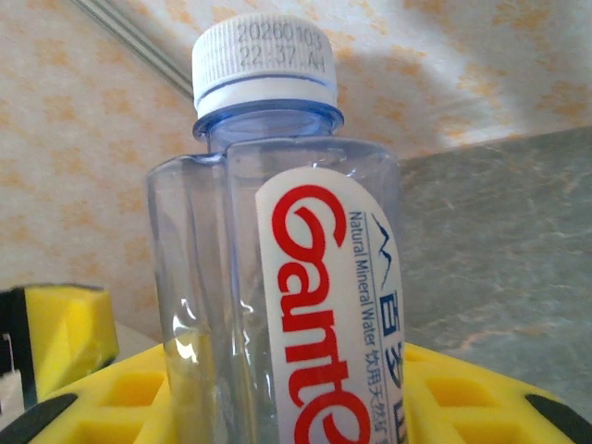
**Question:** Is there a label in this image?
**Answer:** yep

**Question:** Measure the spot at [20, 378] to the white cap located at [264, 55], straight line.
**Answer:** 205 mm

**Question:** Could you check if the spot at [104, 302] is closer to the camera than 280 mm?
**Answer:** yep

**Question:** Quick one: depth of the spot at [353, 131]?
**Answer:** 642 mm

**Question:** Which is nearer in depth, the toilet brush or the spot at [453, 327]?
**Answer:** This photo doesn't show any toilet brush.

